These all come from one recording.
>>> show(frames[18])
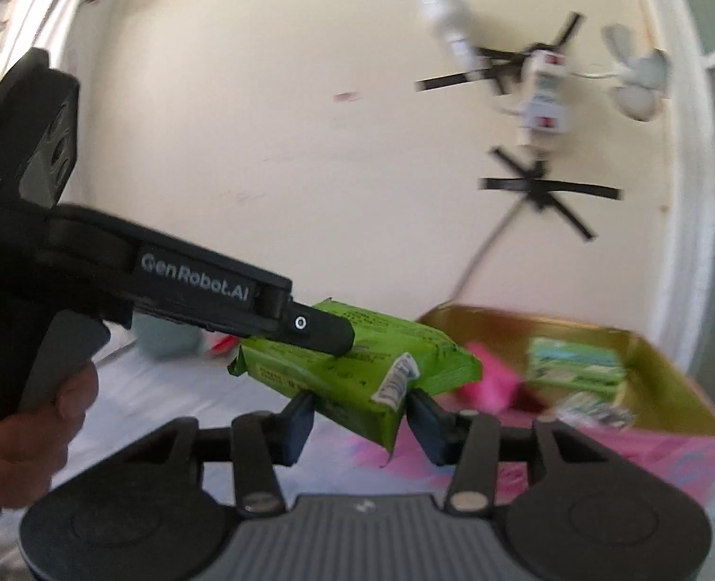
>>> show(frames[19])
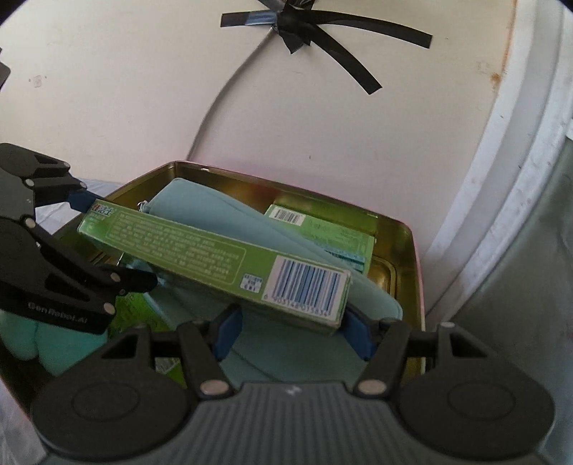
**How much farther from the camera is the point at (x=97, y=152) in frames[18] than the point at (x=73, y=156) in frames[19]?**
37.0cm

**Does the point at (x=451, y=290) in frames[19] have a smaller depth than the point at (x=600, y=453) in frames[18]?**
No

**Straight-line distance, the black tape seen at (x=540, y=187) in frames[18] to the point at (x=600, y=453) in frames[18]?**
47.6cm

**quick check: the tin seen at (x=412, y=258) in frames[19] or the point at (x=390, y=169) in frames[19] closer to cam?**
The tin seen at (x=412, y=258) in frames[19]

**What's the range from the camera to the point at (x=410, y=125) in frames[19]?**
23.4cm

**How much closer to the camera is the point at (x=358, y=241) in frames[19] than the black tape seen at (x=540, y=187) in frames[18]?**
22.7cm

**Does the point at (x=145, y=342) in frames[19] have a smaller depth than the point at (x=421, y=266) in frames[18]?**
Yes

